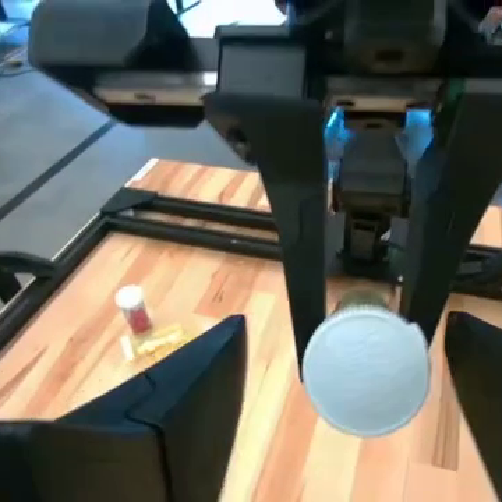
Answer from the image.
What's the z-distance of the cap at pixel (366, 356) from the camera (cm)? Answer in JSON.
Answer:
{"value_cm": 9.3}
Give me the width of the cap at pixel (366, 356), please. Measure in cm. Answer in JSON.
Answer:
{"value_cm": 2.6}
